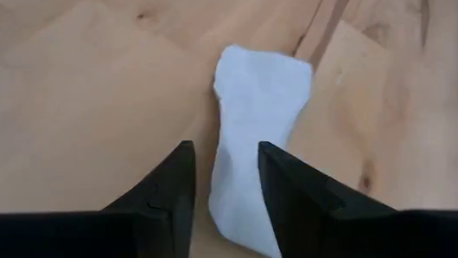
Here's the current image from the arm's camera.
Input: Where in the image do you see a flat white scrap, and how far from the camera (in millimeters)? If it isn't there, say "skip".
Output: <258, 111>, 142 mm
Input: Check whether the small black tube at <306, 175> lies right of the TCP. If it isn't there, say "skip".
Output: skip
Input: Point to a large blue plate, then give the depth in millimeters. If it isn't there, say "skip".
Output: skip
